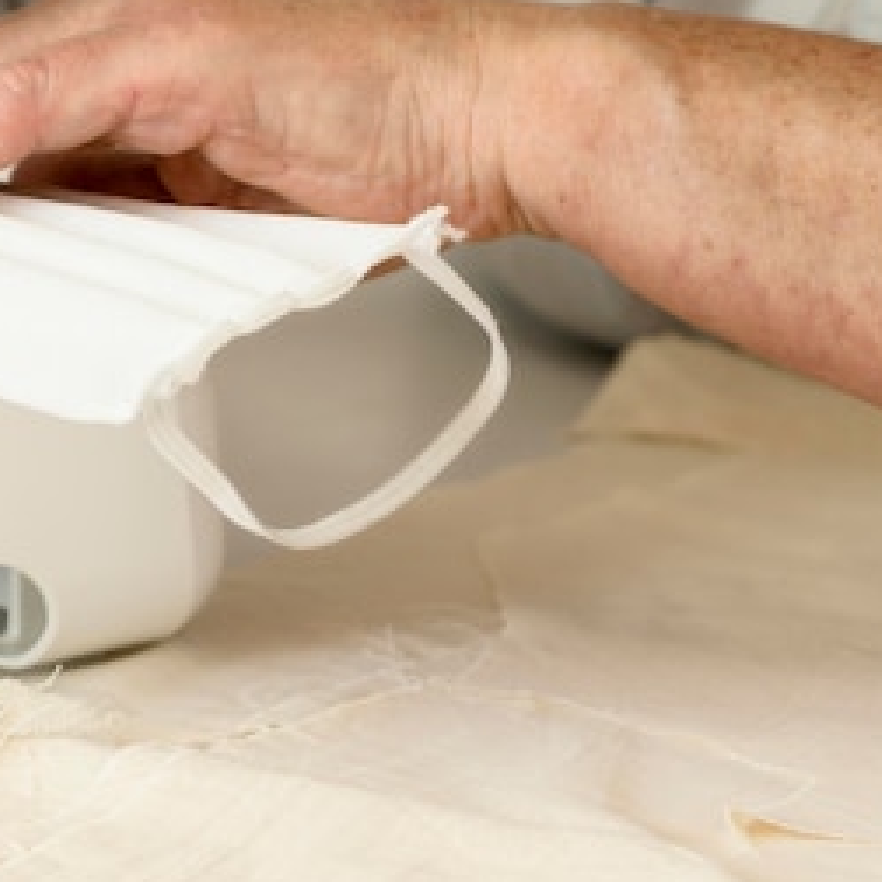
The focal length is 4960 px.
Operator: What width must the gripper clear to close on the elastic ear loop (centimeters)? Digits only.
Robot: 6.1
Operator: dist the elastic ear loop at (404, 474) to the white face mask at (71, 302) (centimeters)? Digits only.
Robot: 6.9
